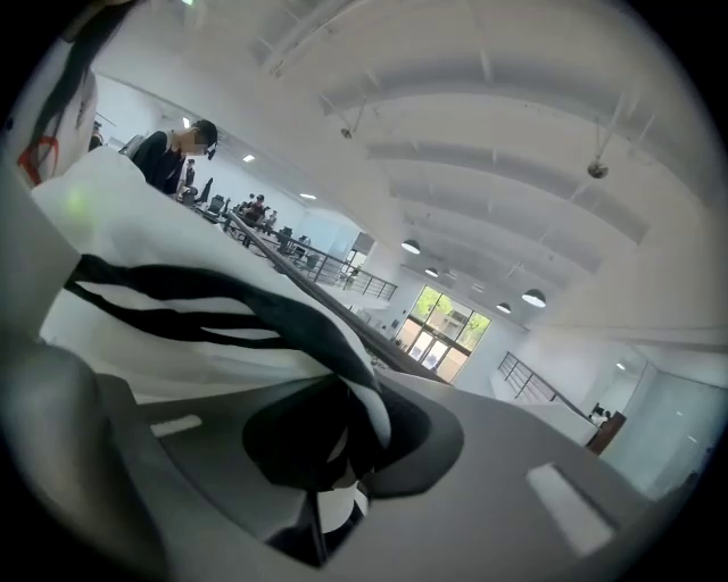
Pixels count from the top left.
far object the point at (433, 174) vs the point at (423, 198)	point at (423, 198)
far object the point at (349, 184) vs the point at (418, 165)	point at (349, 184)
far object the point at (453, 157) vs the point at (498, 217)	point at (498, 217)
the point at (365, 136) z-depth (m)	2.99
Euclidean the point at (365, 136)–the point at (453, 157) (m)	1.89
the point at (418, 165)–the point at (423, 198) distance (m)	1.31
